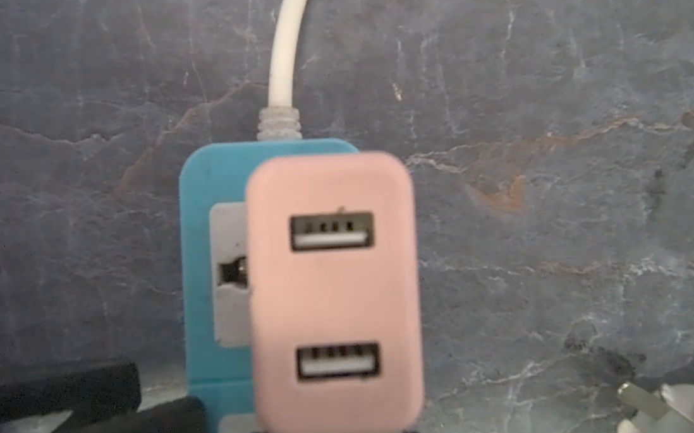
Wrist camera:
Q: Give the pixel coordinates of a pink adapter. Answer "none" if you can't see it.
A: (334,297)
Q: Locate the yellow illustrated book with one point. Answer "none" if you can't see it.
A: none
